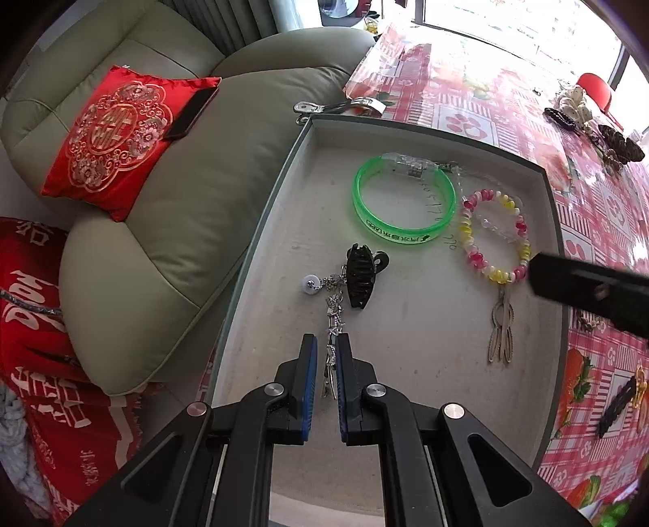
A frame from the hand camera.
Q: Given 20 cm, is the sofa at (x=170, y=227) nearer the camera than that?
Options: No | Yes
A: No
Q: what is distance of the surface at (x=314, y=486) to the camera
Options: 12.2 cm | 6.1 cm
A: 12.2 cm
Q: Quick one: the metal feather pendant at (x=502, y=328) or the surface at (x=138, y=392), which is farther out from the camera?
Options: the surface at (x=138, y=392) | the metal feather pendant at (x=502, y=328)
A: the surface at (x=138, y=392)
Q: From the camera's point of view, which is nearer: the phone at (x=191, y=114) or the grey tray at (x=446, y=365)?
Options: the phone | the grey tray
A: the grey tray
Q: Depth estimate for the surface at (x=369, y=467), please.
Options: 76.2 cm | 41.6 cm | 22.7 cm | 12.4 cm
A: 12.4 cm
